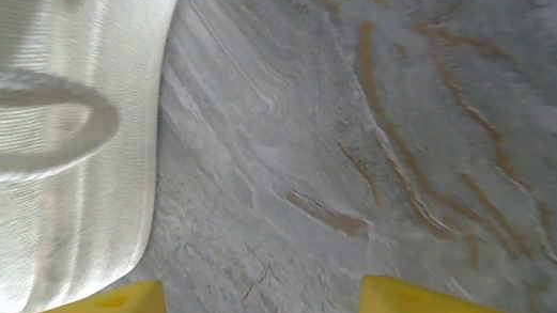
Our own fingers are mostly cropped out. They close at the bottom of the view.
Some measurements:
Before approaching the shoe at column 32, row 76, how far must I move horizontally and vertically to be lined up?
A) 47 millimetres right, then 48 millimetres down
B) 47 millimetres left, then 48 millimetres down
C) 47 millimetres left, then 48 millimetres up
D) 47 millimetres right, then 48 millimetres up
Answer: C)
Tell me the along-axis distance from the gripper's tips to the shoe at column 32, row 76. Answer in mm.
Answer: 13 millimetres.
